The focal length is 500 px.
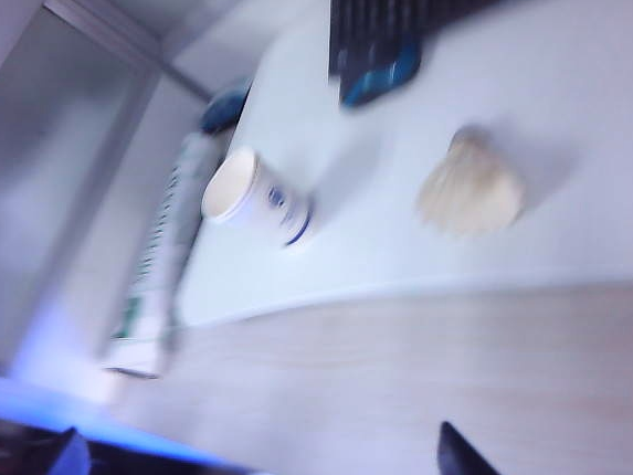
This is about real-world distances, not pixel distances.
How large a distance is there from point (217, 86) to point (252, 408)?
2.068ft

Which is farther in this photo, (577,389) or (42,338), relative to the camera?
(42,338)

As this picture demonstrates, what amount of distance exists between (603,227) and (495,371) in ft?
0.42

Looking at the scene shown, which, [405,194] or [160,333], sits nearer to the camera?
[405,194]

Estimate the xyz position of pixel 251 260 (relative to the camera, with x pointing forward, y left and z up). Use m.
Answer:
(0.548, 0.071, -0.025)

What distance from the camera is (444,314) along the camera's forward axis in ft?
1.33

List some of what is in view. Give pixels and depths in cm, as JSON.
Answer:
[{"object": "cup", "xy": [255, 200], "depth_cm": 42.8}]

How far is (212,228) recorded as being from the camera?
655mm

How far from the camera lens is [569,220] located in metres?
0.30

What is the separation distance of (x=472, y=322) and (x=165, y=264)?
0.48m

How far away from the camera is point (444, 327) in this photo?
0.40 m

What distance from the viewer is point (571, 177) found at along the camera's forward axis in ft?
1.04

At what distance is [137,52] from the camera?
872mm

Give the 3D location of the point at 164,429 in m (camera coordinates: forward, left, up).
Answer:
(0.636, 0.192, -0.242)

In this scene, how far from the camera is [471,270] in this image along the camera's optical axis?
33.9 cm

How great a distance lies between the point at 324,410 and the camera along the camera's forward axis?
0.46 m

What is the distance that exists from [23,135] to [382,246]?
629 mm

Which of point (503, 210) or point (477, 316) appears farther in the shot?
point (477, 316)
